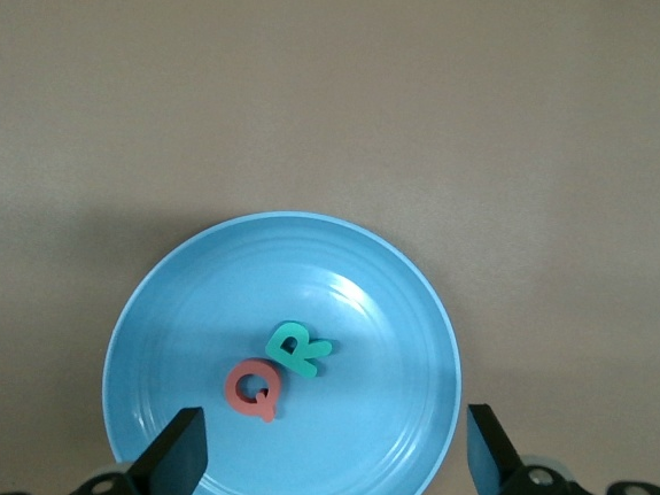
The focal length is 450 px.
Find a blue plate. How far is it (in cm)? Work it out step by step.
Pixel: (355, 443)
Edges: (105, 368), (459, 368)
Apparent size = 459 - 105 = 354 px
Actual size: about 19.5 cm
Distance = focal length * actual size / apparent size = 450 * 19.5 / 354 = 24.8 cm
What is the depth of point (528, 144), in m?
0.287
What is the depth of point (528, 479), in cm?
10.4
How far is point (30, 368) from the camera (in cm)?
25.2
